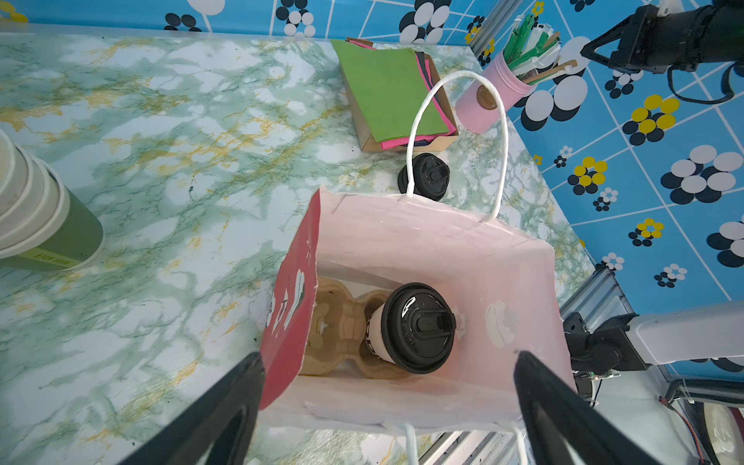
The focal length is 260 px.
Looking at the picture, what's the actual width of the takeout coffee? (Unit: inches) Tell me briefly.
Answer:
roughly 3.5 inches
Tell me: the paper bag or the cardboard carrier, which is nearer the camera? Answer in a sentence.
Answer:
I'd say the paper bag.
